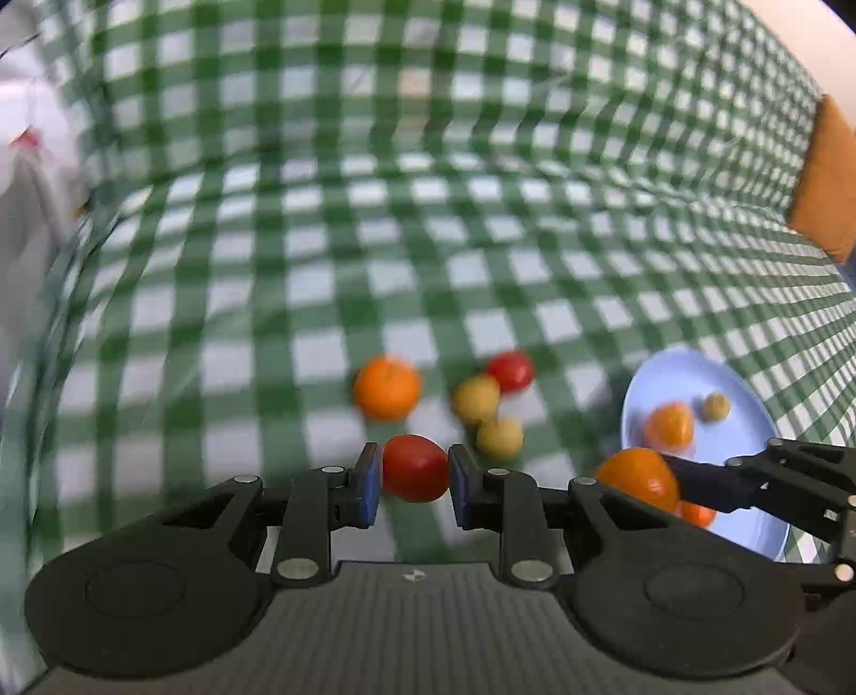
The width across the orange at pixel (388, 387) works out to 4 cm.
